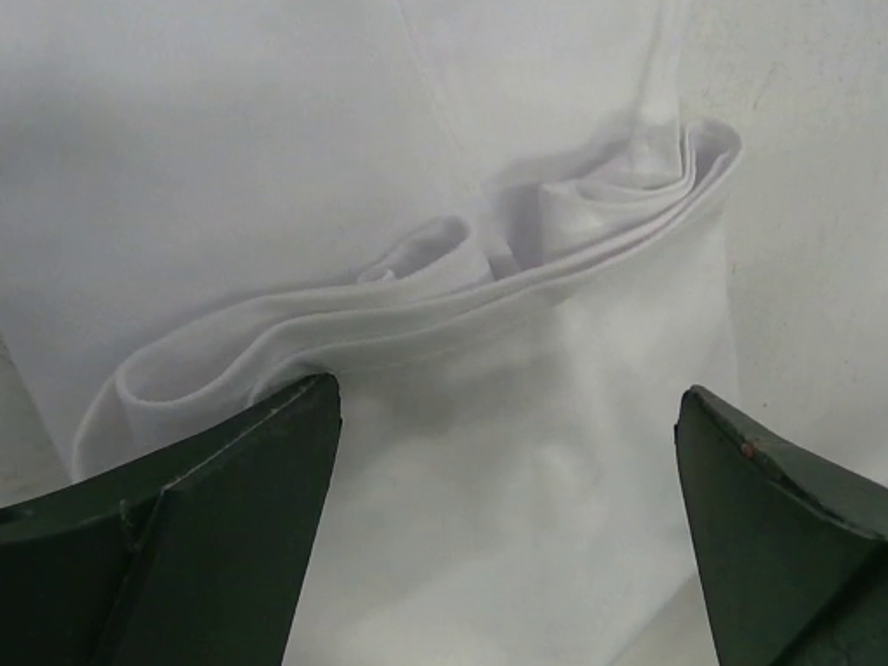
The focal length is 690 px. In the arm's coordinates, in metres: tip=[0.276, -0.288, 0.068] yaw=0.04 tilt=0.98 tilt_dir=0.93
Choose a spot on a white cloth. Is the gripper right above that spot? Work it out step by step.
White cloth: pixel (360, 136)
Where the gripper would land: (405, 361)
Gap right in the image ~ -0.007 m
Gap up in the image ~ 0.057 m
Image right, in the arm's axes = (cos(yaw), sin(yaw)) = (cos(0.04), sin(0.04)) = (0.999, 0.040)
Image up, in the arm's axes = (-sin(yaw), cos(yaw)) = (-0.040, 0.999)
Move = gap right * image right + gap up * image up = -0.007 * (0.999, 0.040) + 0.057 * (-0.040, 0.999) = (-0.009, 0.057) m
New position = tip + move = (0.276, -0.288) + (-0.009, 0.057) = (0.267, -0.231) m
Distance to move = sqrt((-0.009)**2 + 0.057**2) = 0.058 m
Lined up (within 0.02 m)? 0.058 >= 0.02, so no
